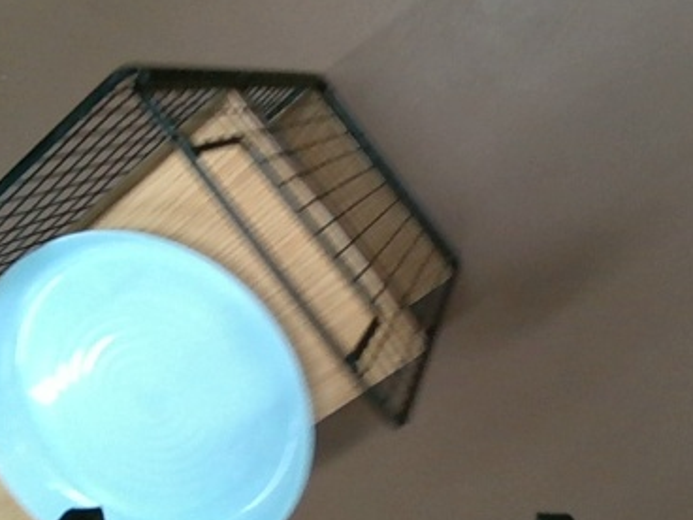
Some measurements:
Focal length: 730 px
Estimate the real-world distance between point <584, 347> and point <319, 251>. Give it in cm. Leave out the unit.
=> 24.1
Estimate the real-world distance between point <486, 292> and point <6, 34>. Give it in cm. Leave out the unit.
=> 38.4
Estimate the real-world distance between point <243, 179> and point <492, 338>. Give it in cm. Leave out the unit.
=> 23.8
Which one is closer up, point <6, 34> or point <319, 251>?
=> point <319, 251>
